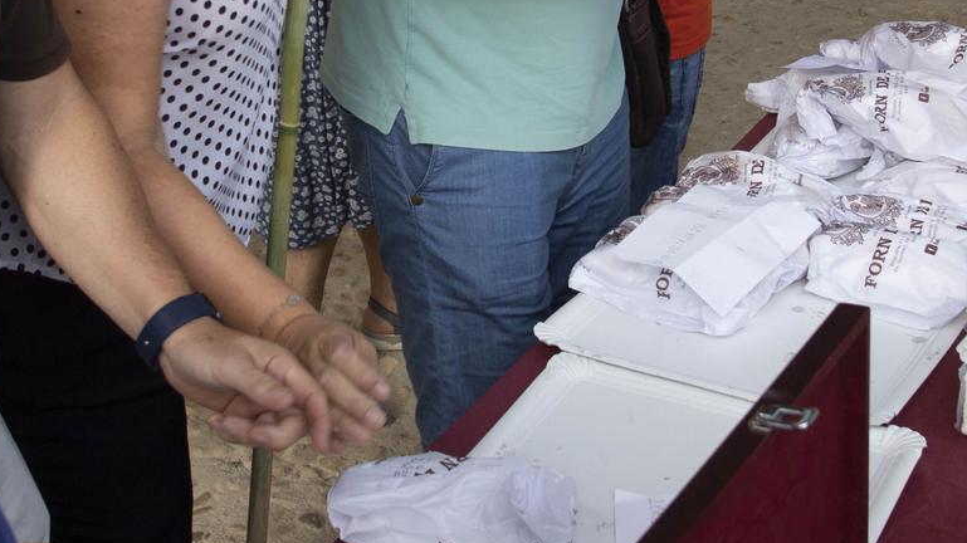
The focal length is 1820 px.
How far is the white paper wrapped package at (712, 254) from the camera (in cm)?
224.0
